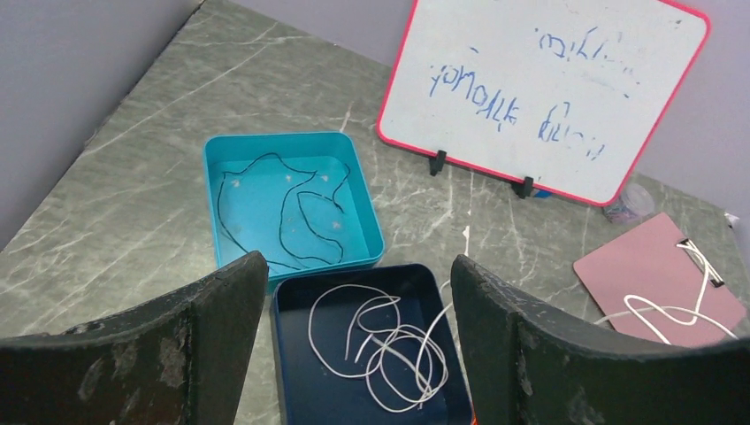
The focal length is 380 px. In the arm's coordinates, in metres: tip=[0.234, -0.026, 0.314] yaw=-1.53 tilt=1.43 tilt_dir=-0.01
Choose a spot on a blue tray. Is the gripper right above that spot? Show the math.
Blue tray: pixel (326, 398)
Going straight down, the gripper lands at: (278, 365)
Error right in the image ≈ 0.058 m
Error up in the image ≈ -0.023 m
Image right, in the arm's axes = (cos(yaw), sin(yaw)) = (cos(-1.53), sin(-1.53)) = (0.041, -0.999)
Image up, in the arm's axes = (-sin(yaw), cos(yaw)) = (0.999, 0.041)
Move = error right × image right + error up × image up = 0.058 × (0.041, -0.999) + (-0.023) × (0.999, 0.041) = (-0.021, -0.059) m
Goal = tip + move = (0.234, -0.026) + (-0.021, -0.059) = (0.213, -0.085) m
Distance to move = √((-0.021)² + (-0.059)²) = 0.063 m
Lined up (within 0.02 m)? 0.063 ≥ 0.02, so no
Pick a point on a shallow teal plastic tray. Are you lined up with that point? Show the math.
Shallow teal plastic tray: pixel (290, 204)
Going straight down, the gripper lands at: (278, 365)
Error right in the image ≈ -0.007 m (measured in the arm's xy plane; from this camera angle, the point appears right of the landing spot)
Error up in the image ≈ 0.202 m
Image right, in the arm's axes = (cos(yaw), sin(yaw)) = (cos(-1.53), sin(-1.53)) = (0.041, -0.999)
Image up, in the arm's axes = (-sin(yaw), cos(yaw)) = (0.999, 0.041)
Move = error right × image right + error up × image up = -0.007 × (0.041, -0.999) + 0.202 × (0.999, 0.041) = (0.202, 0.015) m
Goal = tip + move = (0.234, -0.026) + (0.202, 0.015) = (0.436, -0.011) m
Distance to move = √(0.202² + 0.015²) = 0.203 m
Lined up (within 0.02 m)? 0.203 ≥ 0.02, so no
